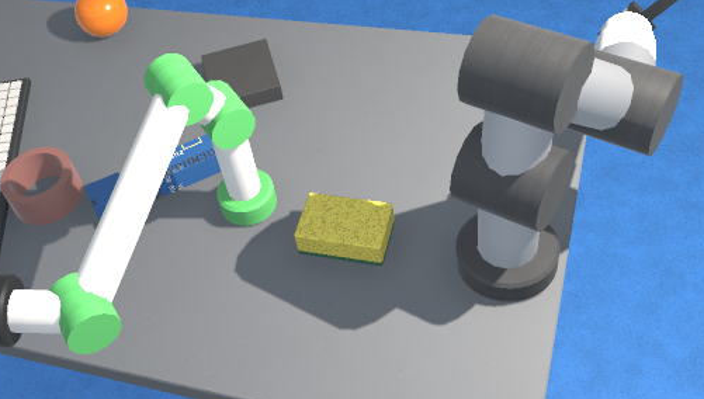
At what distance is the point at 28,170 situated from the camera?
1.190m

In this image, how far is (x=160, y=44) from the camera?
1.372 m

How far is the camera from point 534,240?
98.2 centimetres

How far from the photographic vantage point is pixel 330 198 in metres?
1.087

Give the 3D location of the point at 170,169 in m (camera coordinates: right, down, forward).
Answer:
(-0.240, -0.040, 1.150)

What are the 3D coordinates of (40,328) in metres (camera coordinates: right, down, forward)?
(-0.306, 0.126, 0.842)

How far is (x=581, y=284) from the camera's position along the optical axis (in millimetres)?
2036

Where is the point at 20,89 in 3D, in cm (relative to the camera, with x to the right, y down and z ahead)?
(-50.9, -17.0, 131.9)

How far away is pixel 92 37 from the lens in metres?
1.403

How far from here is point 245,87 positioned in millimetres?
1246

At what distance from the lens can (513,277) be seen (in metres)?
0.993

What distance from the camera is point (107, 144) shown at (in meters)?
1.244
